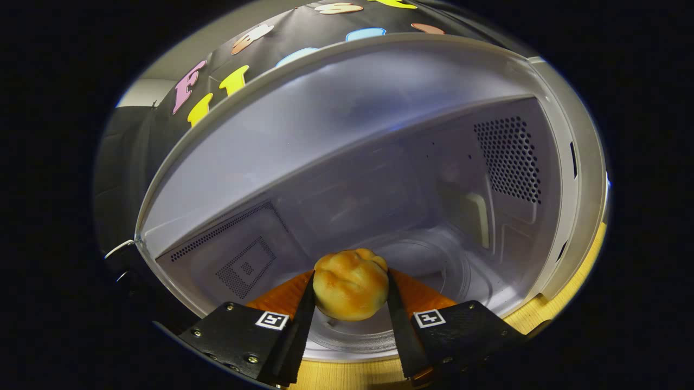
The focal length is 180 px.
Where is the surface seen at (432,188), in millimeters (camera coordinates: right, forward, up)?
(125, 253, 24)

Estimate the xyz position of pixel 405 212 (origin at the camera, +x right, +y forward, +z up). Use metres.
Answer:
(0.098, 0.313, -0.021)

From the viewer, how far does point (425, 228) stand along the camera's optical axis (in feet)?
0.937

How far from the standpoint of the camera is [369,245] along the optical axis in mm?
302

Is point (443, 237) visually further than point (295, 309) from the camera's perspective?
Yes

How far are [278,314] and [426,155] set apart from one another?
24.9 centimetres

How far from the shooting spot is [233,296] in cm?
13.1

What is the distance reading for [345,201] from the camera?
0.305 metres

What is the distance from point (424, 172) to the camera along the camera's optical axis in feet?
0.833

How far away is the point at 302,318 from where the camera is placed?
0.245 feet

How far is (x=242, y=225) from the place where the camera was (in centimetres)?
20.7

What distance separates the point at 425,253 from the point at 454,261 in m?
0.049

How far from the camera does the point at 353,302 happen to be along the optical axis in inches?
3.76

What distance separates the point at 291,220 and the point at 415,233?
21.9 cm

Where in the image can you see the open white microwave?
(564, 179)

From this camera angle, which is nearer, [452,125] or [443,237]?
[452,125]

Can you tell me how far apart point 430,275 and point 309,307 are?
0.515 feet
